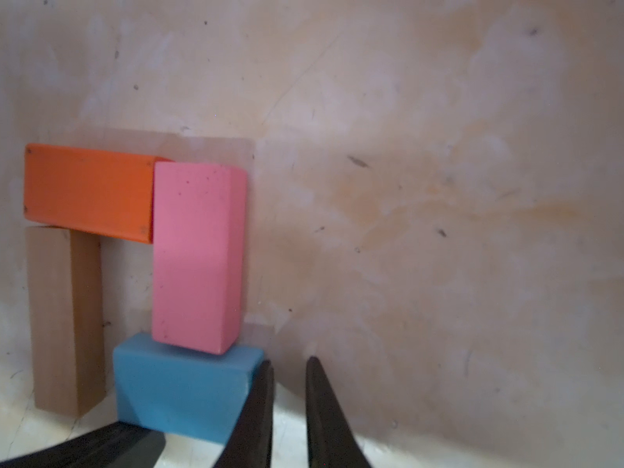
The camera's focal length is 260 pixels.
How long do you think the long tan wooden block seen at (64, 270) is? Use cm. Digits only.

7.4

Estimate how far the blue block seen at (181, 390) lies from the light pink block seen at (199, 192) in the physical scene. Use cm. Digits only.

6.6

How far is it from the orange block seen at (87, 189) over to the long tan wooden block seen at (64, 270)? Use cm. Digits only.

3.4

